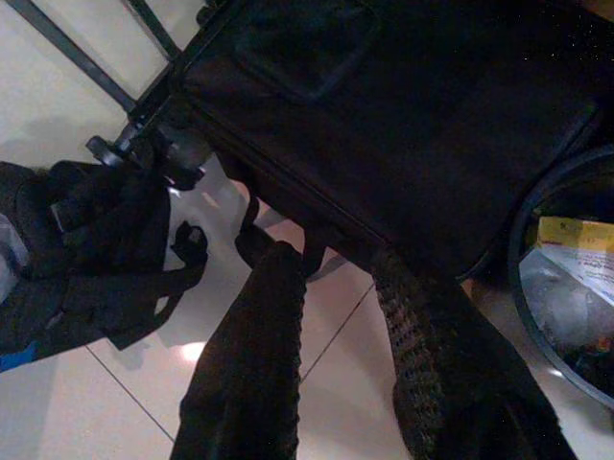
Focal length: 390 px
Kindly provide the distance between the surface at [490, 348] and the black fabric trolley bag at pixel [403, 115]. Answer in a sentence. A straight line from the surface at [490, 348] to the black fabric trolley bag at pixel [403, 115] would be 370 mm long.
distance camera the black fabric trolley bag at pixel [403, 115]
Answer in a sentence. The black fabric trolley bag at pixel [403, 115] appears at a camera distance of 401 mm.
Of the surface at [143, 149] and the surface at [490, 348], which one is farther from the camera? Answer in a sentence. Between the surface at [490, 348] and the surface at [143, 149], the object deeper in the scene is the surface at [143, 149].
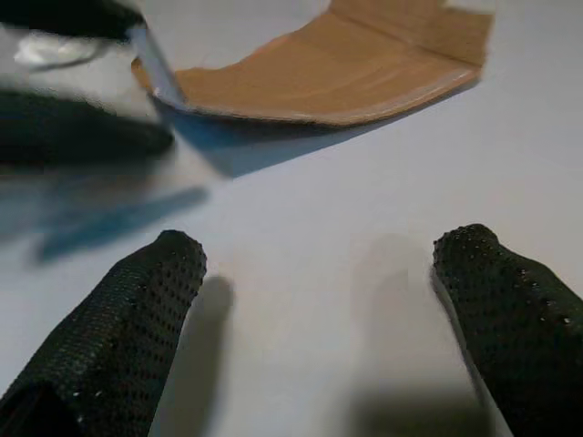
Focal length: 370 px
Kindly provide the distance between the cardboard at pixel [320, 69] and the surface at [297, 366]. Answer in a sentence. A straight line from the cardboard at pixel [320, 69] to the surface at [297, 366] would be 191 mm long.
distance camera the surface at [297, 366]
Answer in a sentence. The surface at [297, 366] appears at a camera distance of 98 mm.
Of the surface at [327, 323] and the cardboard at pixel [320, 69], which one is farther from the camera? Answer in a sentence. Between the cardboard at pixel [320, 69] and the surface at [327, 323], the object deeper in the scene is the cardboard at pixel [320, 69].
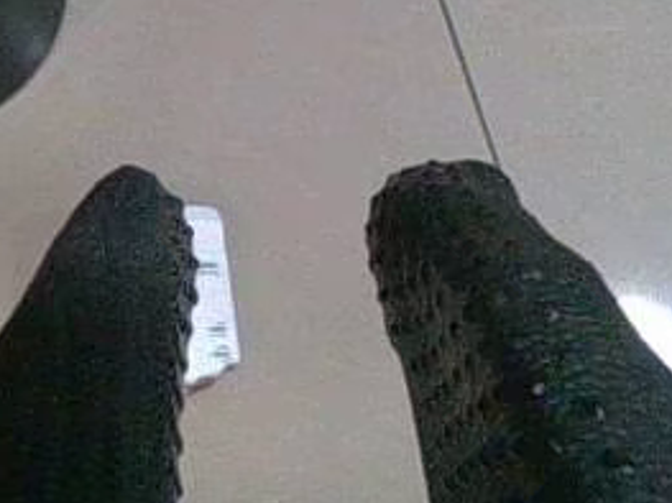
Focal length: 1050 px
Kindly provide the distance between the surface at [70, 90] and the surface at [190, 75]. Answer in a sentence. A straight line from the surface at [70, 90] to the surface at [190, 75] would be 87 mm long.
distance camera the surface at [453, 93]
Answer in a sentence. The surface at [453, 93] appears at a camera distance of 687 mm.
Of the surface at [417, 90] and the surface at [136, 300], which one is farther from the camera? Answer in a sentence. Between the surface at [136, 300] and the surface at [417, 90], the object deeper in the scene is the surface at [417, 90].
